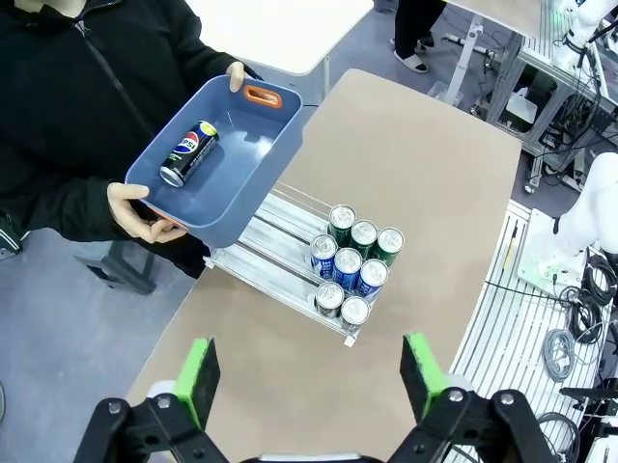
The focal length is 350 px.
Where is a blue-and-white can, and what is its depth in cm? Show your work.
Location: (374, 270)
Opposite edges: (360, 274), (383, 284)
Size in the image = sqrt((383 - 360)**2 + (284 - 274)**2) = 25 px
Real size ~ 4.6 cm
Distance = focal length * real size / size in the image = 350 * 4.6 / 25 = 64.4 cm
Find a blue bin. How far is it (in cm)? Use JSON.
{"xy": [228, 169], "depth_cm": 58.5}
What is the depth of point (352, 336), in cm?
69.9
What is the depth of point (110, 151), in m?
0.56
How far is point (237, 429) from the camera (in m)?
0.64
